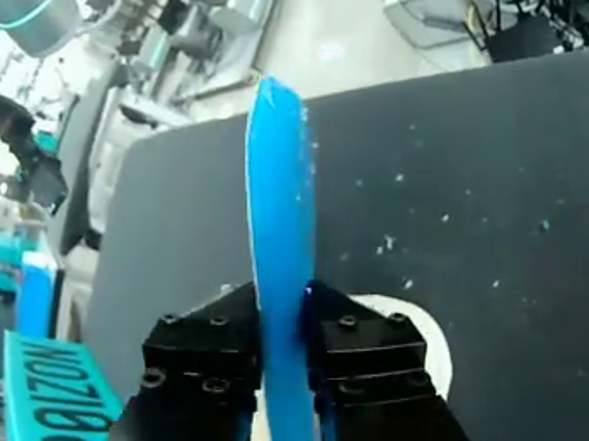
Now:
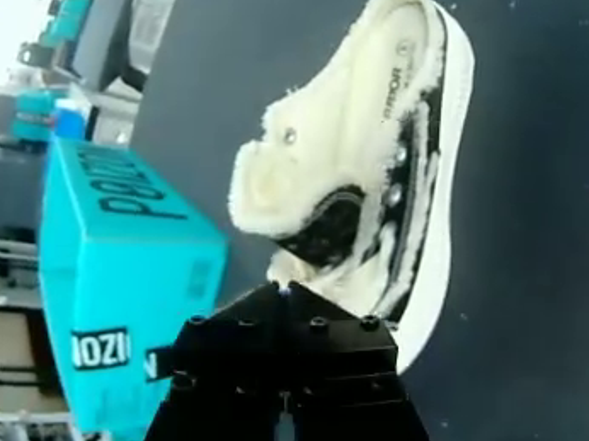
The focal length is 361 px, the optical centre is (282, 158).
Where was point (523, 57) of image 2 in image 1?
[507, 364]
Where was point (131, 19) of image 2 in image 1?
[90, 175]
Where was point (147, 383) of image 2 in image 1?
out of view
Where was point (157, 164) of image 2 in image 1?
[108, 374]
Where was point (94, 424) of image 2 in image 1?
out of view
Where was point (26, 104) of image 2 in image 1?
out of view
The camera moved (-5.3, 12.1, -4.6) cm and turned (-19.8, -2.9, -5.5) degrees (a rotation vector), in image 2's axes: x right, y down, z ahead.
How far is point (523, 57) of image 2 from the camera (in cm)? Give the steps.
In image 1: (507, 364)
Lens distortion: too large to triangulate
Depth ~ 18.5 cm
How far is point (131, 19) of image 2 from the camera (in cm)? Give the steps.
In image 1: (90, 175)
Lens distortion: too large to triangulate
Depth ~ 110.9 cm
